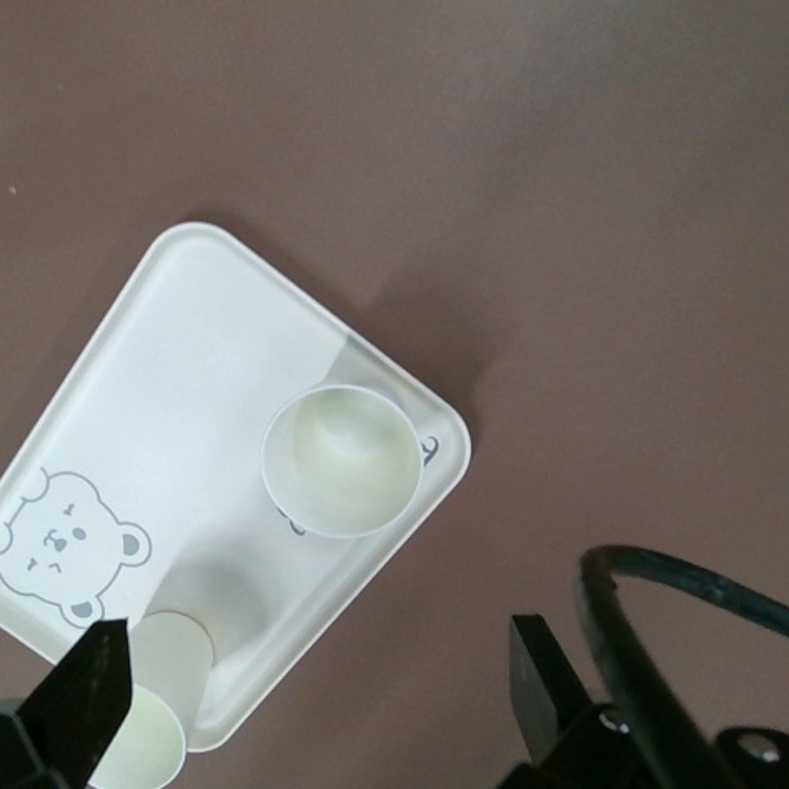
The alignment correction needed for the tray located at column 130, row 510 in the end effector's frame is 13.5 cm left and 4.5 cm down.
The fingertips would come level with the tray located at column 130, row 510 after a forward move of 24.7 cm.
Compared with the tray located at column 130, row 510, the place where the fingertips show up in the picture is lower.
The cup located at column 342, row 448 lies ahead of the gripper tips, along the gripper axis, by 22.5 cm.
